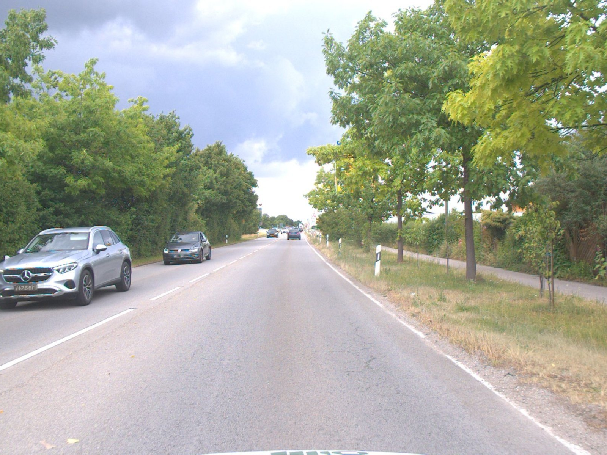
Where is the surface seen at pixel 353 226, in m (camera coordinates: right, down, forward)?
(3.30, -0.07, 40.43)

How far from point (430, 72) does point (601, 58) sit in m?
7.84

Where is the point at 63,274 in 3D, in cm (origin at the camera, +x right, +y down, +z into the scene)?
(-496, 93, 1256)

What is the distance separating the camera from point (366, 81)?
15.1 metres

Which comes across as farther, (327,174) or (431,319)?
(327,174)

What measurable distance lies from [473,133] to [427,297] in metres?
3.67

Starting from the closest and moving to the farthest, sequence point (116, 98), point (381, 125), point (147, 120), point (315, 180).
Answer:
point (381, 125)
point (116, 98)
point (147, 120)
point (315, 180)

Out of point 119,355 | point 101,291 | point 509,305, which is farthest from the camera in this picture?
point 101,291

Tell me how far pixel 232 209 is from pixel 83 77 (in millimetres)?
44577

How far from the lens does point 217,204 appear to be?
5815 cm

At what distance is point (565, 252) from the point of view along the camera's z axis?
22416 millimetres

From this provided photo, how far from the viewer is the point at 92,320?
9.94m

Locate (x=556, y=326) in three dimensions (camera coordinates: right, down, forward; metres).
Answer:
(3.53, 1.31, 8.65)

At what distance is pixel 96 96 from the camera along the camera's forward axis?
25580 mm

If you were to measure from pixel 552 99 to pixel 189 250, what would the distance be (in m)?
22.0

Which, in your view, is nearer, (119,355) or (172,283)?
(119,355)

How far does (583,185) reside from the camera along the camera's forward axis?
66.5ft

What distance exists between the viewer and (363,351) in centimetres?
761

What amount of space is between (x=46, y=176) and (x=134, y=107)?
210 inches

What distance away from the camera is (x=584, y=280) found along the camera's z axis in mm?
20011

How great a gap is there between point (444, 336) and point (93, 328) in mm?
5076

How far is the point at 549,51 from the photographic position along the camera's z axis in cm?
647

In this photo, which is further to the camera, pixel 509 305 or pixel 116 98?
pixel 116 98
